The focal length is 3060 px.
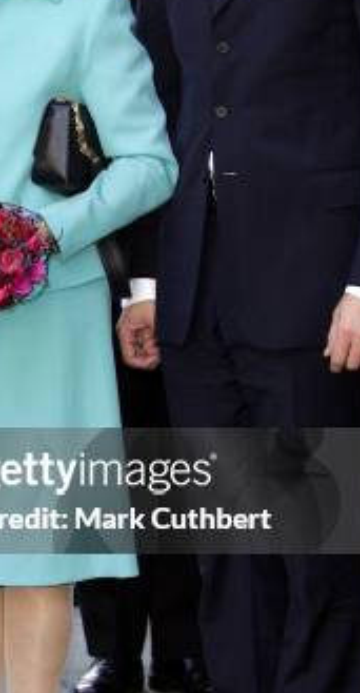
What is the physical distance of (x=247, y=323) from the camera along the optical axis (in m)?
5.14

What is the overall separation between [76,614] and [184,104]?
218 cm

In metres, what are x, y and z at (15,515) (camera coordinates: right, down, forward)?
(-0.28, 0.29, 5.21)

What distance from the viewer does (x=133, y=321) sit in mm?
5402

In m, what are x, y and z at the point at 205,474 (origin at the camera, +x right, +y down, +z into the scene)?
(0.04, 0.23, 5.40)

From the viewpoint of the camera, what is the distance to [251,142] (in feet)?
16.8

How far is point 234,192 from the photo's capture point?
16.9 feet

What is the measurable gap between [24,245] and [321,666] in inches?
34.8

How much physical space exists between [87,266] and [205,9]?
48 centimetres

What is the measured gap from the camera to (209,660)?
536 cm

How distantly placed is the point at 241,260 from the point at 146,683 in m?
1.63

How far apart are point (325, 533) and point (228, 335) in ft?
1.27

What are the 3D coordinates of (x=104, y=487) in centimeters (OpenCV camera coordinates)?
(-13, 24, 524)

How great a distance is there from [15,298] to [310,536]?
67cm

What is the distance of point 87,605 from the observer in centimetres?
639

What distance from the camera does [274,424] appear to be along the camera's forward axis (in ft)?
17.0

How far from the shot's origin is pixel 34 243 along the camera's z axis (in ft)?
16.6

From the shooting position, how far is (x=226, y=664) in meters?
5.33
